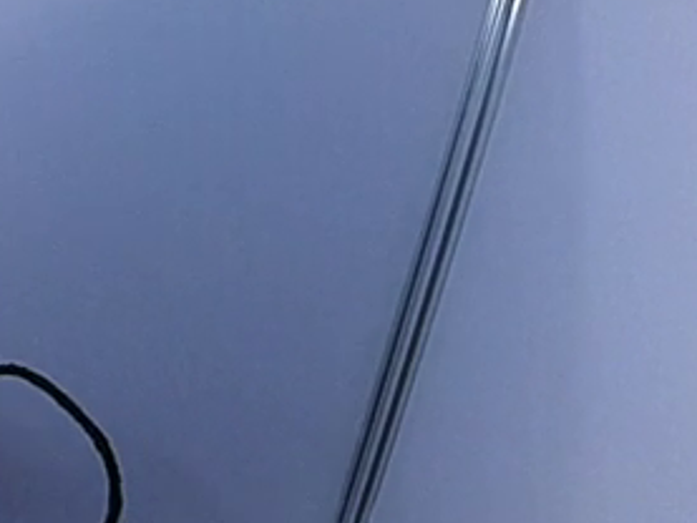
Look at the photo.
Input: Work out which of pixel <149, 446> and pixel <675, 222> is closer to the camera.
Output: Pixel <675, 222>.
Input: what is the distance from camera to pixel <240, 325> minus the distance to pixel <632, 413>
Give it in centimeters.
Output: Roughly 23.0 centimeters.
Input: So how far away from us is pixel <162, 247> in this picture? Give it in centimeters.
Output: Roughly 81.8 centimeters.
